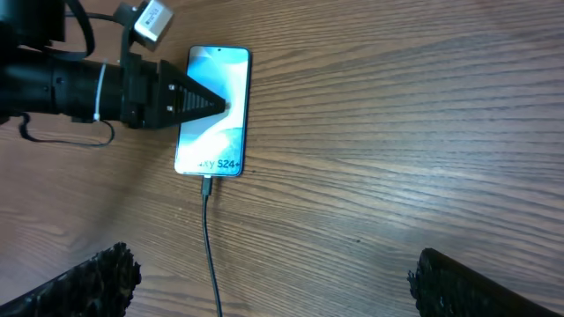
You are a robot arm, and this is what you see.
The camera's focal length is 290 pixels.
Is it a move to the right to line the TCP up with the phone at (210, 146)? True or false?
false
Tell me the along-axis distance from the gripper's tips to the phone. [meters] Leave out the unit.
0.240
